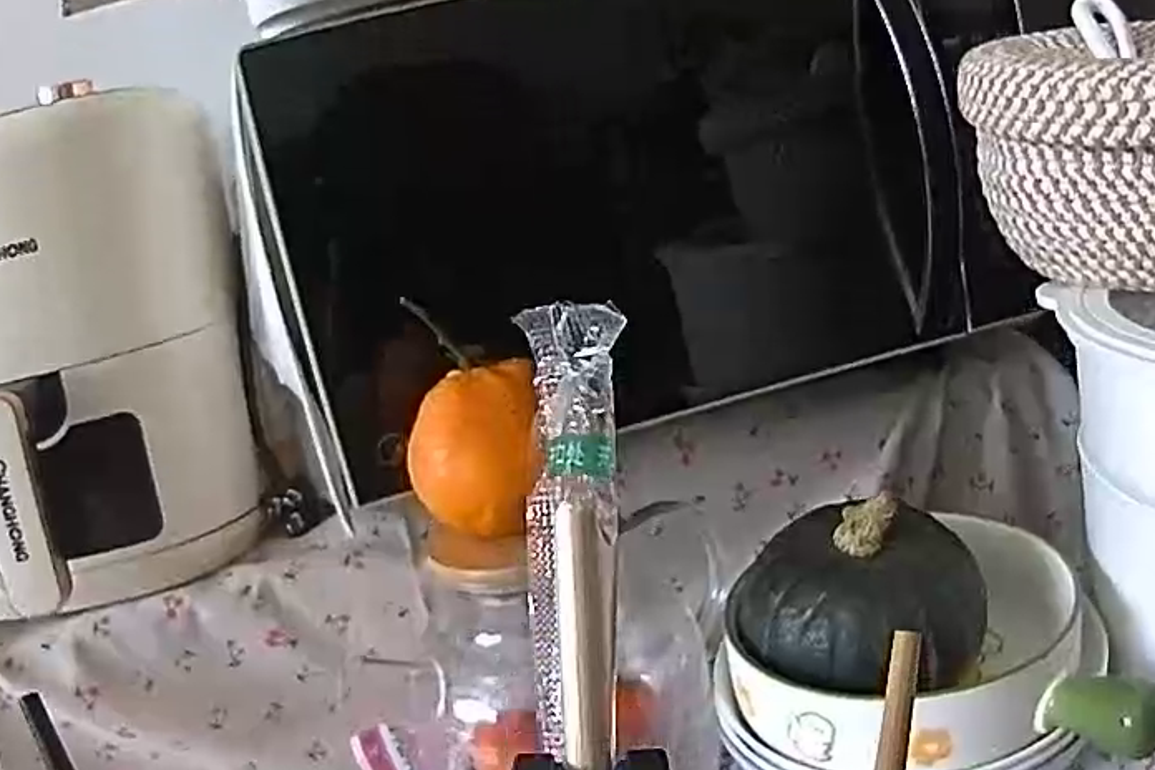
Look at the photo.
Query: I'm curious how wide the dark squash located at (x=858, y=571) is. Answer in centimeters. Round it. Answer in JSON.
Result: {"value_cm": 10}
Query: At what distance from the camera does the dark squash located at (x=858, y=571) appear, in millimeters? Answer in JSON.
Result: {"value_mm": 378}
